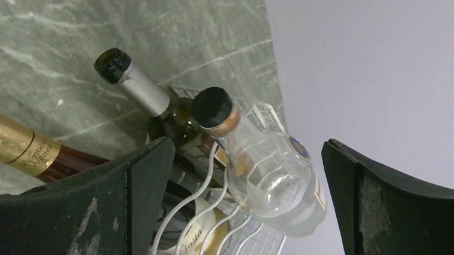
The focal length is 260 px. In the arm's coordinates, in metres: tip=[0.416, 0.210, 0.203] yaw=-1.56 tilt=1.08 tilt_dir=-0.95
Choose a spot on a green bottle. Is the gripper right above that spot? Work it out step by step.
Green bottle: pixel (140, 85)
Spot straight below the gripper: (85, 94)
Offset right in the picture ≈ 0.023 m
Offset up in the picture ≈ 0.011 m
Picture right, in the arm's axes = (cos(yaw), sin(yaw)) = (cos(-1.56), sin(-1.56)) = (0.011, -1.000)
Picture up, in the arm's axes = (-sin(yaw), cos(yaw)) = (1.000, 0.011)
Move = offset right × picture right + offset up × picture up = 0.023 × (0.011, -1.000) + 0.011 × (1.000, 0.011) = (0.011, -0.023) m
Goal = tip + move = (0.416, 0.210) + (0.011, -0.023) = (0.427, 0.187) m
Length of the move = √(0.011² + (-0.023)²) = 0.025 m
Lined up (within 0.02 m)? 0.025 ≥ 0.02, so no
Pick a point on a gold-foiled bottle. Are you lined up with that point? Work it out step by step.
Gold-foiled bottle: pixel (23, 148)
Spot straight below the gripper: (85, 94)
Offset right in the picture ≈ -0.064 m
Offset up in the picture ≈ -0.018 m
Picture right, in the arm's axes = (cos(yaw), sin(yaw)) = (cos(-1.56), sin(-1.56)) = (0.011, -1.000)
Picture up, in the arm's axes = (-sin(yaw), cos(yaw)) = (1.000, 0.011)
Move = offset right × picture right + offset up × picture up = -0.064 × (0.011, -1.000) + (-0.018) × (1.000, 0.011) = (-0.019, 0.064) m
Goal = tip + move = (0.416, 0.210) + (-0.019, 0.064) = (0.397, 0.274) m
Length of the move = √((-0.019)² + 0.064²) = 0.067 m
Lined up (within 0.02 m)? 0.067 ≥ 0.02, so no
